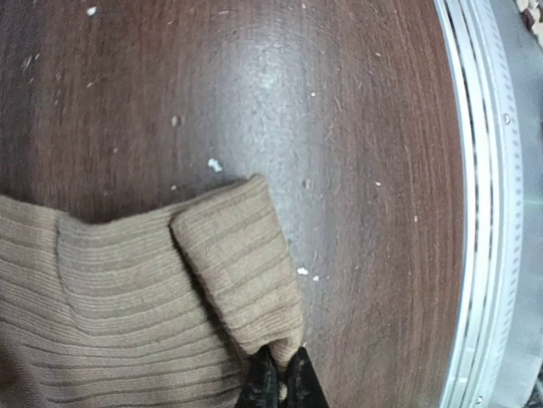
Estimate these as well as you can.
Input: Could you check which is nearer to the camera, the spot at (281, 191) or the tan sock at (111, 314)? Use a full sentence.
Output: In the comparison between the spot at (281, 191) and the tan sock at (111, 314), the closer to the camera is the tan sock at (111, 314).
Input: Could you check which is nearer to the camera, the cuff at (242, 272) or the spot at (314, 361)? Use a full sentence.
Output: In the comparison between the cuff at (242, 272) and the spot at (314, 361), the closer to the camera is the cuff at (242, 272).
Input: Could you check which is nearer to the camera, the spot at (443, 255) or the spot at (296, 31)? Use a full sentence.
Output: In the comparison between the spot at (443, 255) and the spot at (296, 31), the closer to the camera is the spot at (296, 31).
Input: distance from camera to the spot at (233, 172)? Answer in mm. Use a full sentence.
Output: The depth at the spot at (233, 172) is 93 millimetres.
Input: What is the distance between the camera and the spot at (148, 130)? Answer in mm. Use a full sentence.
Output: The depth at the spot at (148, 130) is 80 millimetres.
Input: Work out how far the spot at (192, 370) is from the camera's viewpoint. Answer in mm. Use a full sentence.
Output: The range from the camera to the spot at (192, 370) is 85 millimetres.
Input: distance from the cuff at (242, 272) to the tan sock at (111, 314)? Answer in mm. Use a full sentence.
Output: The Euclidean distance from the cuff at (242, 272) to the tan sock at (111, 314) measures 45 millimetres.
